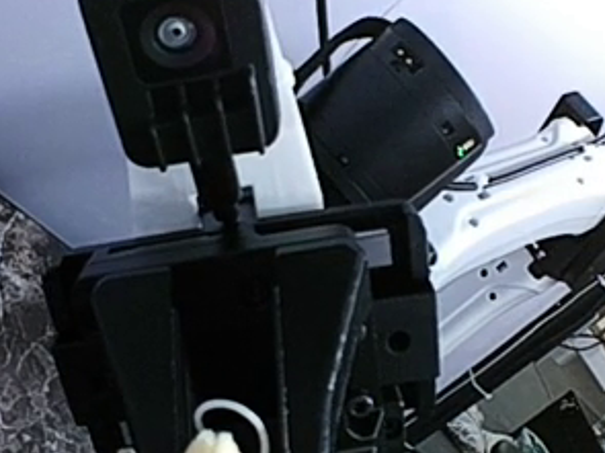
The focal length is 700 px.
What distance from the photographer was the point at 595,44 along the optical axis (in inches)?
26.80

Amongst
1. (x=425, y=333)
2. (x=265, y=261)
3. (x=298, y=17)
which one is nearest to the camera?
(x=265, y=261)

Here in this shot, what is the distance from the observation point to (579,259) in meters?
0.47

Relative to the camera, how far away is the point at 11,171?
70.2 centimetres

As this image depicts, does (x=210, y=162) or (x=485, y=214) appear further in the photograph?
(x=485, y=214)

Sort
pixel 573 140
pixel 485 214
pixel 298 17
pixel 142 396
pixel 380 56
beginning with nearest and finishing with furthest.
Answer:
1. pixel 142 396
2. pixel 380 56
3. pixel 485 214
4. pixel 573 140
5. pixel 298 17

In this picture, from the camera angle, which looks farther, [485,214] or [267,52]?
[485,214]

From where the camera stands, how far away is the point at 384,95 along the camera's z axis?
23.7 centimetres

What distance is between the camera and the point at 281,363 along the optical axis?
5.27 inches

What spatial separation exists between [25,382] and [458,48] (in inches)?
19.98

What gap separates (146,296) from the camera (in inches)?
5.93

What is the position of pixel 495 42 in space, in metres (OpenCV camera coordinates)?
(0.195, -0.187, 0.678)

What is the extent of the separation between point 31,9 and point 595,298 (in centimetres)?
70.2

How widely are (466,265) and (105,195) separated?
46.6cm

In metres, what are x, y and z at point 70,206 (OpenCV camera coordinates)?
(-0.246, -0.024, 0.723)

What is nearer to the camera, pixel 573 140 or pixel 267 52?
pixel 267 52

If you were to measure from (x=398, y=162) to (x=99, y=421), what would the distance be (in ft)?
0.43

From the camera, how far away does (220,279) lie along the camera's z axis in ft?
0.55

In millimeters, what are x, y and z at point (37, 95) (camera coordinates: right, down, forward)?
(-264, -136, 669)

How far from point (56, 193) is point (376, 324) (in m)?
0.60

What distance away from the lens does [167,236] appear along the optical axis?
0.595 feet

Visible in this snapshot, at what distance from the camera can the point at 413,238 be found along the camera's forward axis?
185 millimetres

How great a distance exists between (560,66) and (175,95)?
0.63 m
